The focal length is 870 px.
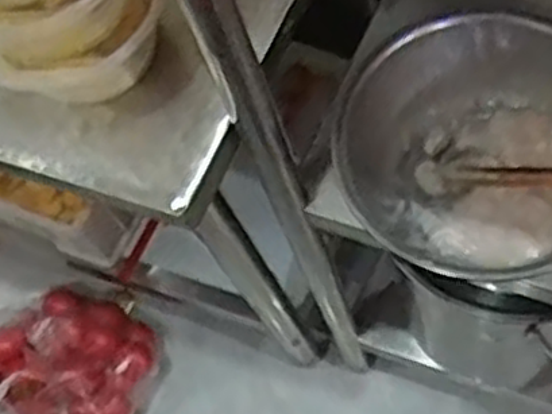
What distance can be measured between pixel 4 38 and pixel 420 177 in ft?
1.343

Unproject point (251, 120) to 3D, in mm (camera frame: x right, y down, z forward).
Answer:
(-16, -73, 760)

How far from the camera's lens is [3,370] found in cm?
161.5

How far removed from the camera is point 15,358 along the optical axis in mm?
1609

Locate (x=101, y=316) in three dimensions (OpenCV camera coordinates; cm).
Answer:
(-28.8, 19.2, 160.1)

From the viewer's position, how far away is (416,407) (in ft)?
4.775

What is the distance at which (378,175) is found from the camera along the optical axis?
35.82 inches

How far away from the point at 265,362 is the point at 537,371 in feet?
1.670

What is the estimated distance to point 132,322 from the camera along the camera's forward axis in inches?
62.88

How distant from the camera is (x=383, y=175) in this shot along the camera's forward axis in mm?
914

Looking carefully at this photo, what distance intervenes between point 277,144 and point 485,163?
22.3cm

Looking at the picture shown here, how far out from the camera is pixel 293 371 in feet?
4.972

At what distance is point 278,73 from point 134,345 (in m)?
0.532

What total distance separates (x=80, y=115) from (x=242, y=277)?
0.422 metres

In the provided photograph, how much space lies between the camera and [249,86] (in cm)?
72.6

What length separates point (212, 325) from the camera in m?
1.581

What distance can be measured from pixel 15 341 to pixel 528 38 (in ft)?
3.559

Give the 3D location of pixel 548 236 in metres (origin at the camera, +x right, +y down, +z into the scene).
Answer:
(0.278, 0.030, 0.853)
